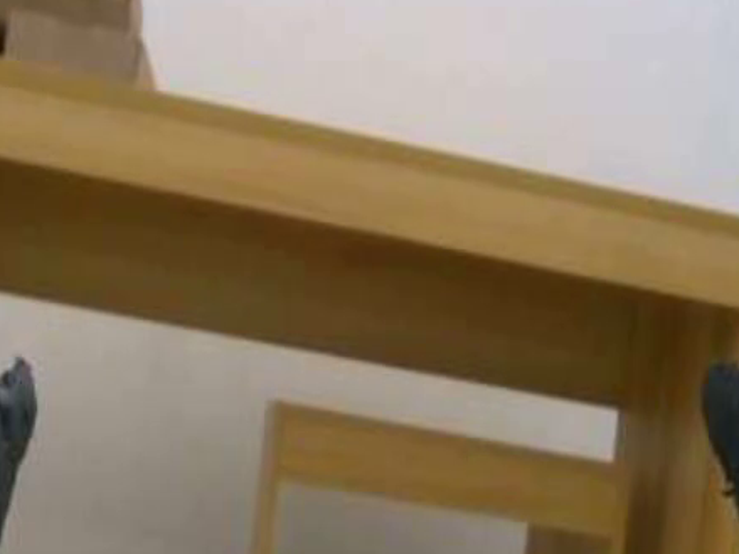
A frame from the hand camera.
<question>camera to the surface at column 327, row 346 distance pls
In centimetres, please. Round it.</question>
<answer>147 cm</answer>
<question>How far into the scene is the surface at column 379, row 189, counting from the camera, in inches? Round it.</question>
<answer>46 in</answer>
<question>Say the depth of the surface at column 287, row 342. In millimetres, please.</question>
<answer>1457 mm</answer>
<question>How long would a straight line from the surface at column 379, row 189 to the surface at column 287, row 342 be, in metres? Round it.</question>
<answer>0.37 m</answer>
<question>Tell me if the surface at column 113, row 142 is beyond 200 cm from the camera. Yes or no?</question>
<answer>No</answer>
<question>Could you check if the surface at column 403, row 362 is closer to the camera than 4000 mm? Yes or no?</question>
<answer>Yes</answer>
